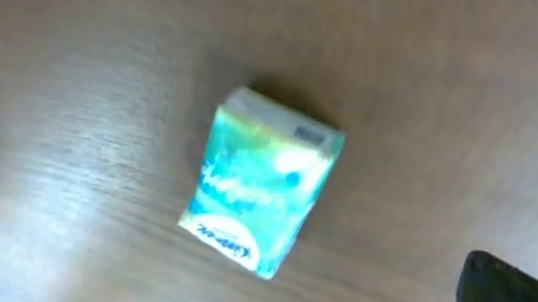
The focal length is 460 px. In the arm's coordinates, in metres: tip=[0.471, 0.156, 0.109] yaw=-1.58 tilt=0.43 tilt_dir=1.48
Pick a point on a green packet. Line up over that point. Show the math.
Green packet: pixel (273, 150)
Spot straight below the gripper: (339, 94)
Error right in the picture ≈ -0.019 m
Error up in the picture ≈ -0.017 m
Picture right, in the arm's axes = (cos(yaw), sin(yaw)) = (cos(-1.58), sin(-1.58)) = (-0.009, -1.000)
Picture up, in the arm's axes = (-sin(yaw), cos(yaw)) = (1.000, -0.009)
Move = error right × picture right + error up × picture up = -0.019 × (-0.009, -1.000) + (-0.017) × (1.000, -0.009) = (-0.017, 0.019) m
Goal = tip + move = (0.471, 0.156) + (-0.017, 0.019) = (0.454, 0.175) m
Distance to move = √((-0.017)² + 0.019²) = 0.025 m
Lined up before moving (within 0.02 m)? 0.025 ≥ 0.02, so no
